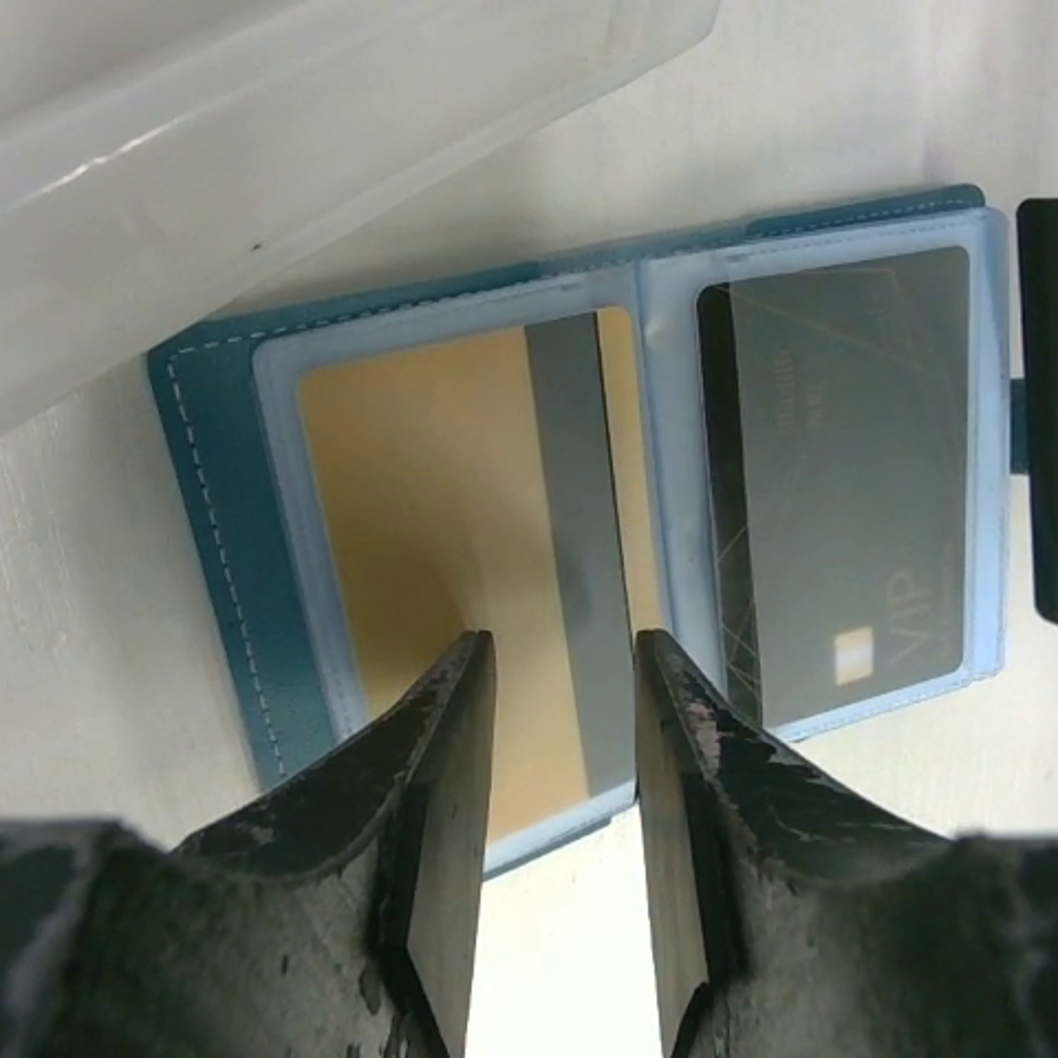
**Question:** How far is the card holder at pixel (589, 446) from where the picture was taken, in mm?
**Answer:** 152 mm.

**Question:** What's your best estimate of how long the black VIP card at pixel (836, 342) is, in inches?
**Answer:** 3.3 in.

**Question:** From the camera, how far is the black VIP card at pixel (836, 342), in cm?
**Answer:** 16.7 cm.

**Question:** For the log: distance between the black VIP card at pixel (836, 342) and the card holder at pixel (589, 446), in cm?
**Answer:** 5.0 cm.

